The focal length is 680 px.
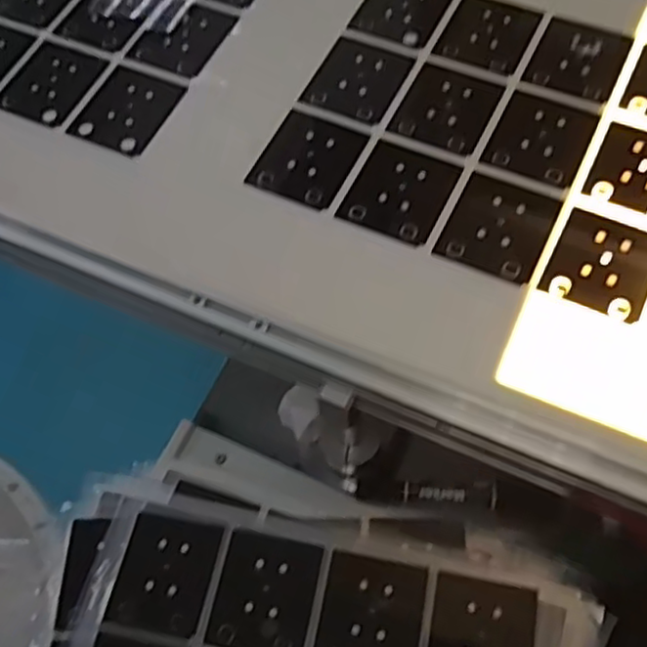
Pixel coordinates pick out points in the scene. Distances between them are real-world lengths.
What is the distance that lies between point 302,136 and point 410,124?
6.7cm

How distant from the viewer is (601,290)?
1.191 feet

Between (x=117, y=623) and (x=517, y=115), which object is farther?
(x=517, y=115)

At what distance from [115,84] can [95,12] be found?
7.5 cm

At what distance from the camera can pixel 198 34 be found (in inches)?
18.55

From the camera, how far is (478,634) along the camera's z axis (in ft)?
1.169

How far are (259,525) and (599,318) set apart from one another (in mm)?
223

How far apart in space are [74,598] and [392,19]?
419 mm

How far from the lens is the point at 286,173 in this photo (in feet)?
1.359

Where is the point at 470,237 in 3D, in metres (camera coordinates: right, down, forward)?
(0.083, -0.047, 0.385)

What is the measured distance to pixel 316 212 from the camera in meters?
0.401

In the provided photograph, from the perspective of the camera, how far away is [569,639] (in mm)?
354

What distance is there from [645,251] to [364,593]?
0.800 feet

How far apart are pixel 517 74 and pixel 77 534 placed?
0.396m

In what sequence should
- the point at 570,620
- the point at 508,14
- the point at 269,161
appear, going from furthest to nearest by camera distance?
the point at 508,14
the point at 269,161
the point at 570,620

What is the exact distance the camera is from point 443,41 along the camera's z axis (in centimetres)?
45.9

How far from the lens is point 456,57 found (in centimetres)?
45.1

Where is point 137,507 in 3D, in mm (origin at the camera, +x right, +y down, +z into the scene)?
(-115, 114, 411)

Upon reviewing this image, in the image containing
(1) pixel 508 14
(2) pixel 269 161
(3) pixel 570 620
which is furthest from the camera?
(1) pixel 508 14

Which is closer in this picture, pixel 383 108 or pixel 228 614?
pixel 228 614

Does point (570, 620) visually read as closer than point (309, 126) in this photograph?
Yes

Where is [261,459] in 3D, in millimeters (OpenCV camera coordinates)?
(-46, 101, 494)

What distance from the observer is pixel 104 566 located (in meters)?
0.393
